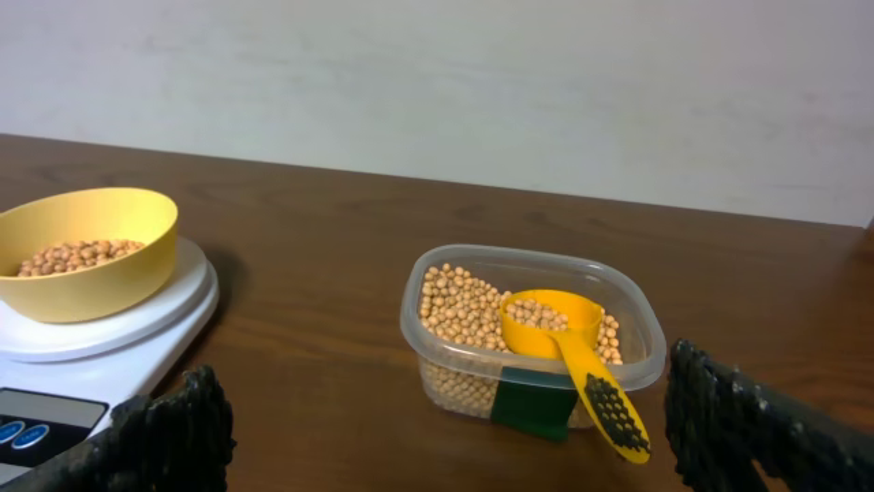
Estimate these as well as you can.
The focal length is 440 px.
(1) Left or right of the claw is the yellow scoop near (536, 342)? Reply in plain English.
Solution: In the photo, the yellow scoop near (536, 342) is found to the right of the gripper.
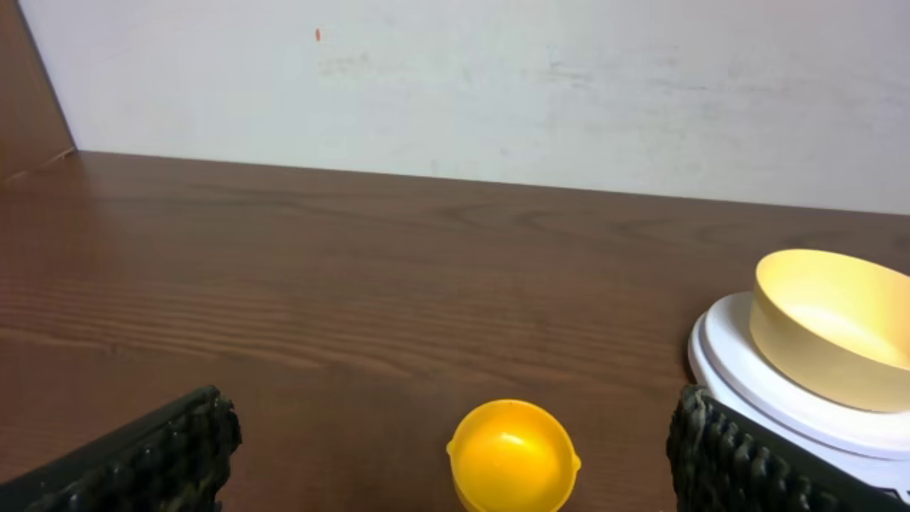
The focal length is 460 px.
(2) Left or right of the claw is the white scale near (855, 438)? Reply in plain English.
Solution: In the photo, the white scale near (855, 438) is found to the right of the gripper.
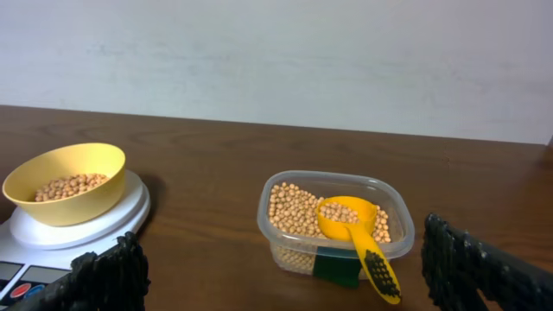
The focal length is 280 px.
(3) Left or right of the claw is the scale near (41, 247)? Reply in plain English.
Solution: In the photo, the scale near (41, 247) is found to the left of the gripper.
